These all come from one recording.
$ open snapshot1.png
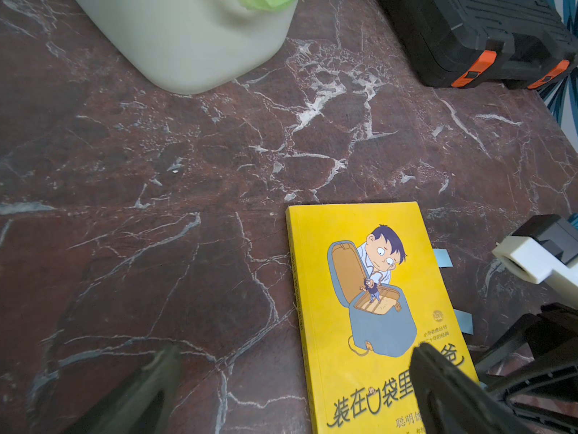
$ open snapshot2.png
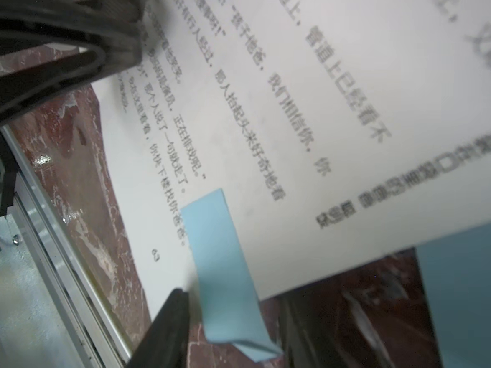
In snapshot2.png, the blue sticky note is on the right.
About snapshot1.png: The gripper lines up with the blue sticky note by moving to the right.
